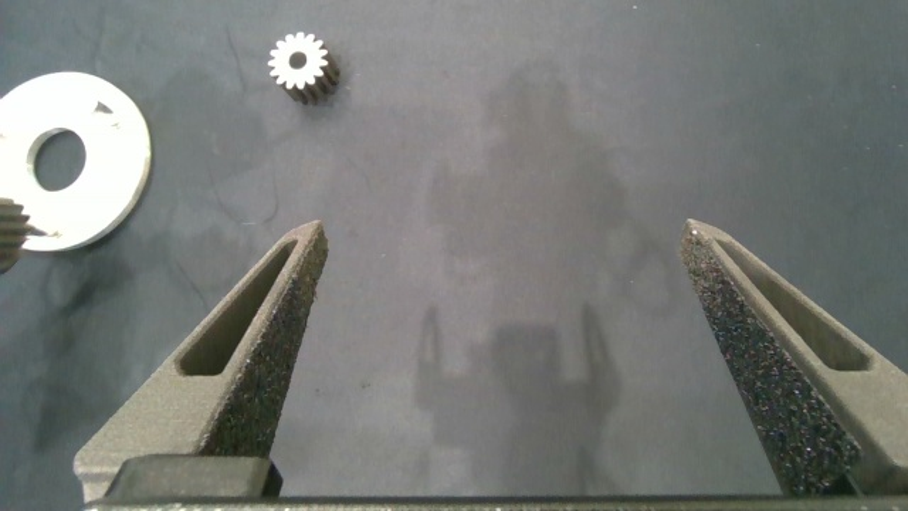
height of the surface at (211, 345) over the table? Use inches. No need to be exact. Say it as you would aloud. nine inches
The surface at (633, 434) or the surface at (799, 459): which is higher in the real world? the surface at (799, 459)
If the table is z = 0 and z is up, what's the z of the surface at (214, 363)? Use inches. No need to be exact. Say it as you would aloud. nine inches
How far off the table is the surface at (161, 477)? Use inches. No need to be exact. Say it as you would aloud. ten inches
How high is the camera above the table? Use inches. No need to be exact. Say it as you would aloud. twelve inches
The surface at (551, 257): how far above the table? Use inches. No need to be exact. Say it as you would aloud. zero inches
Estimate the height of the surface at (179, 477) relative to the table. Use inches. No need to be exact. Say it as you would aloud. ten inches
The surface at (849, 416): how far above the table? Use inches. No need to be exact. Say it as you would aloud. nine inches
